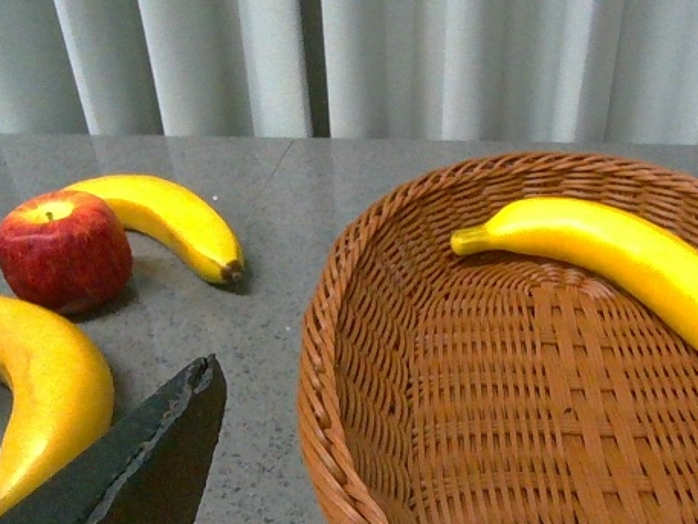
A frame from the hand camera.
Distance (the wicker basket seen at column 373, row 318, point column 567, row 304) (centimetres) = 12.3
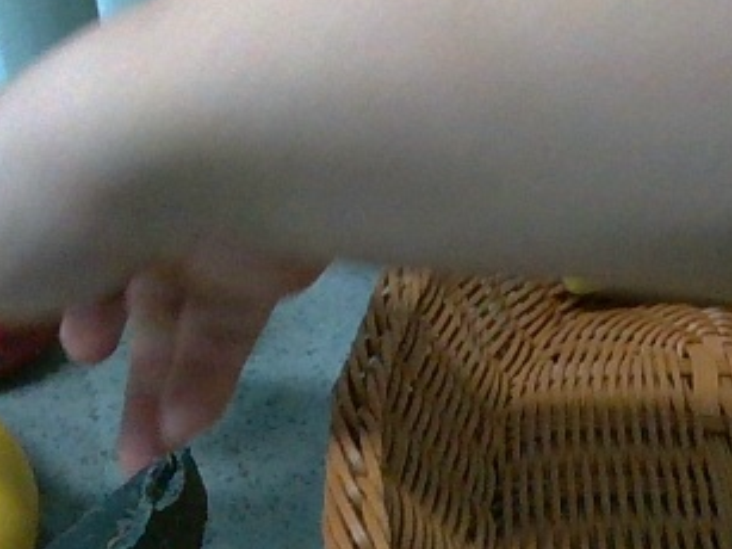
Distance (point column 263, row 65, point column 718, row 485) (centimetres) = 22.5
